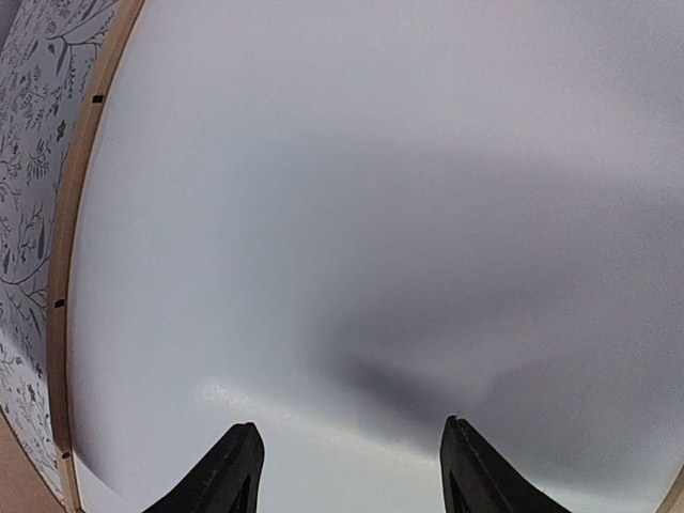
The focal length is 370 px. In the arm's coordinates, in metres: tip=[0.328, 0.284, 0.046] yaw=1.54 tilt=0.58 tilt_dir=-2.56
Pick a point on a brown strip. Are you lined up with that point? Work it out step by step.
Brown strip: at (120, 29)
Spot straight below the gripper: (370, 414)
Error right in the image ≈ -0.143 m
Error up in the image ≈ 0.192 m
Image right, in the arm's axes = (cos(yaw), sin(yaw)) = (cos(1.54), sin(1.54)) = (0.031, 1.000)
Image up, in the arm's axes = (-sin(yaw), cos(yaw)) = (-1.000, 0.031)
Move = error right * image right + error up * image up = -0.143 * (0.031, 1.000) + 0.192 * (-1.000, 0.031) = (-0.196, -0.137) m
Target = tip + move = (0.328, 0.284) + (-0.196, -0.137) = (0.132, 0.147) m
Distance to move = sqrt((-0.196)^2 + (-0.137)^2) = 0.239 m
Lined up (within 0.02 m)? 0.239 >= 0.02, so no
